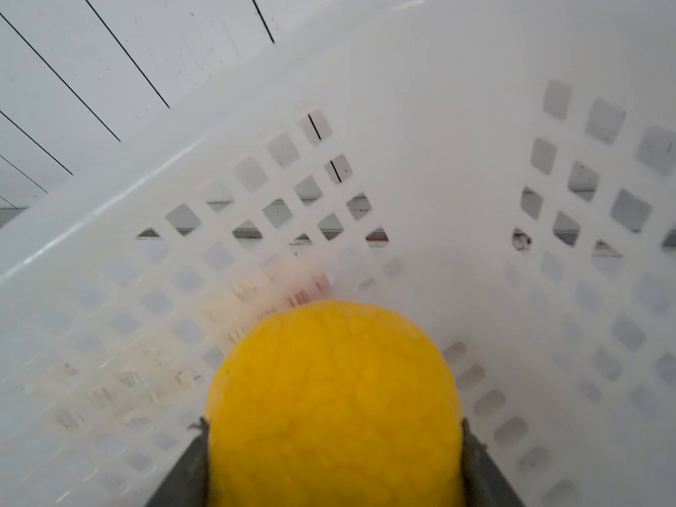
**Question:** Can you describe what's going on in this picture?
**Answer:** A rounded, bright yellow object is held in a gripper at the bottom of the view, over or inside a white plastic basket with perforated sides. Behind the basket is a pale surface with thin dark lines running across it.

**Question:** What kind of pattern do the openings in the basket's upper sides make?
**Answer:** Rows of small diamond-shaped holes

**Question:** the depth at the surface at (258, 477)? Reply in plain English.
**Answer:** Somewhere near 7.9 cm.

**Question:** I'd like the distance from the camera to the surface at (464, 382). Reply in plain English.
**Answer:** Estimated at 15.2 cm.

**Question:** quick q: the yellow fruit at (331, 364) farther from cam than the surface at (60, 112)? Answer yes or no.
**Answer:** no

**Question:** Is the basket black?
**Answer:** No, the basket is white.

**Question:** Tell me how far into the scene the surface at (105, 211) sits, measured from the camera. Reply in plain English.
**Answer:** Roughly 10.5 cm from the viewpoint.

